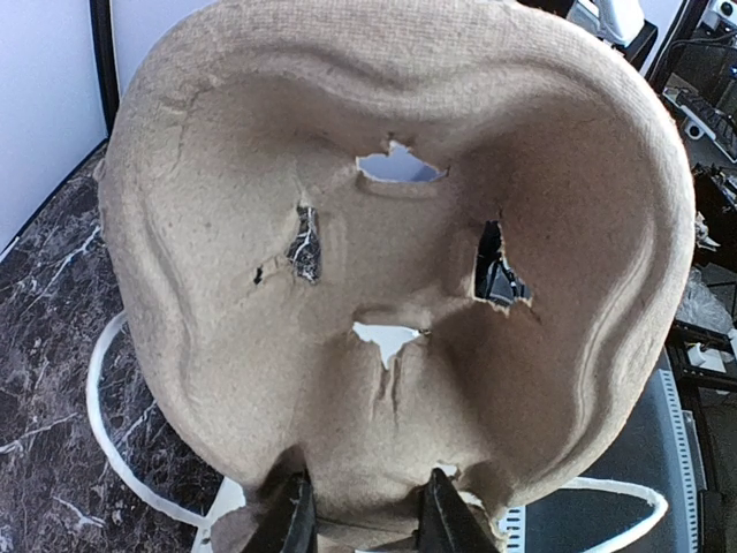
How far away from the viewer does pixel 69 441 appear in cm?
34.3

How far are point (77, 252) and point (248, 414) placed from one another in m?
0.592

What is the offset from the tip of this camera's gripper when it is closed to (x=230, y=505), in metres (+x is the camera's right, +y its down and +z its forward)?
(-0.136, 0.182, 0.258)

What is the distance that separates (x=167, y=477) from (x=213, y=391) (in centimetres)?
37.8

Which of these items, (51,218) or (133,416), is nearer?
(133,416)

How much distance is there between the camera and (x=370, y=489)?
0.080m

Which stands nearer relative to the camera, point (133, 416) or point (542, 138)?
point (542, 138)

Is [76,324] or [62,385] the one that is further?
[76,324]

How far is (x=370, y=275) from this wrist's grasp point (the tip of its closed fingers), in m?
0.056

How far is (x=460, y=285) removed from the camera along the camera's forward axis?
101mm

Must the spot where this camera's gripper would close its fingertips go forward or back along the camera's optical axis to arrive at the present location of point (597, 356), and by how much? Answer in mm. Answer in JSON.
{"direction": "back", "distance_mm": 31}

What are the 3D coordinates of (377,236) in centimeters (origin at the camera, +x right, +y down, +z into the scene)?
(0.5, -1.0, 9.8)

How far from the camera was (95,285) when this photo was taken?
1.570 feet

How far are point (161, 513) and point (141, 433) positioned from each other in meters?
0.094

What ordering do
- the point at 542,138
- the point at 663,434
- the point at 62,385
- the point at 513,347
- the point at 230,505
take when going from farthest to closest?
1. the point at 663,434
2. the point at 62,385
3. the point at 230,505
4. the point at 513,347
5. the point at 542,138

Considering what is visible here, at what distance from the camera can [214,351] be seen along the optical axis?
0.253 feet

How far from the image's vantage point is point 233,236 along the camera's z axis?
7.7 cm

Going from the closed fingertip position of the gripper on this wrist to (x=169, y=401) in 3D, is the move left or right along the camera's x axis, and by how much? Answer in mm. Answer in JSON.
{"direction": "left", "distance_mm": 41}

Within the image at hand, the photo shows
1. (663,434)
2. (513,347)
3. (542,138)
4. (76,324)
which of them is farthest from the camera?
(663,434)

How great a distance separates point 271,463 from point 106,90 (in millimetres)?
881

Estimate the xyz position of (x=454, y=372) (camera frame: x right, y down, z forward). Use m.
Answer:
(0.025, 0.025, 0.100)

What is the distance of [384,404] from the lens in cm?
9.1

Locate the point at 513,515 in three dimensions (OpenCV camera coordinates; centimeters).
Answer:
(18.5, 28.4, 39.0)

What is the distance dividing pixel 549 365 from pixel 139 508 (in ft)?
1.416

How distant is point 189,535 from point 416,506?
1.213ft

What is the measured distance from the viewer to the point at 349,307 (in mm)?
107

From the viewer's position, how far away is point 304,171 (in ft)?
0.284
